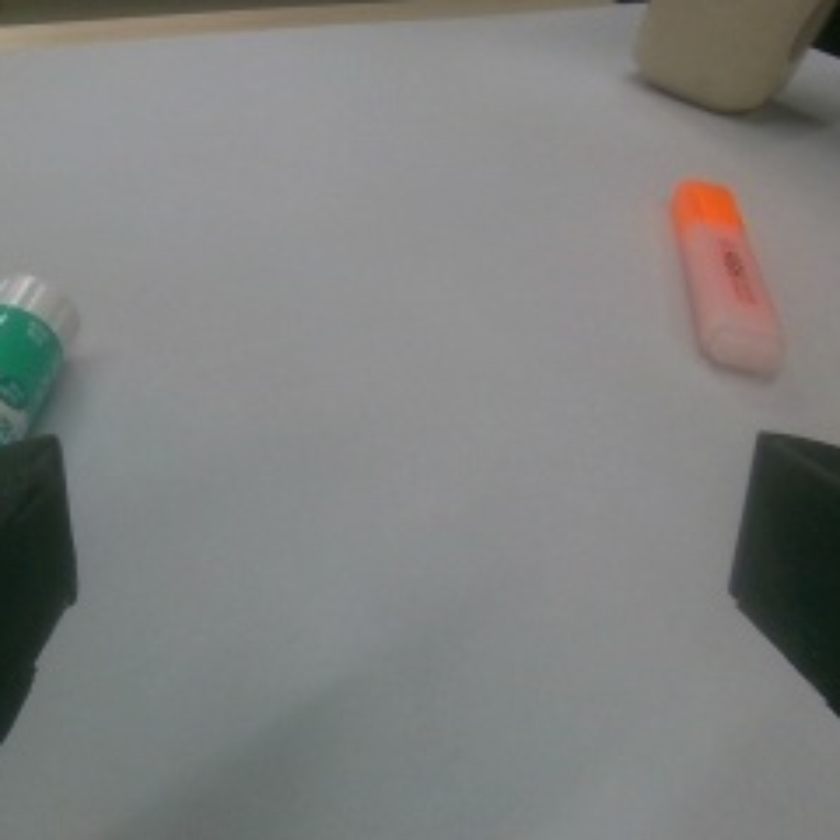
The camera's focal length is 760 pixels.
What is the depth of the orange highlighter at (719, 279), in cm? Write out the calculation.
Physical size ≈ 2.6 cm
Opposite edges: (687, 287), (759, 271)
Size in pixels = √((759 − 687)² + (287 − 271)²) = 74 px
Distance = focal length × physical size / size in pixels = 760 × 2.6 / 74 = 26.7 cm
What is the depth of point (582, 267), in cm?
28.5
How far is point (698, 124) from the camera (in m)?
0.41
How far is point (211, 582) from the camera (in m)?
0.17
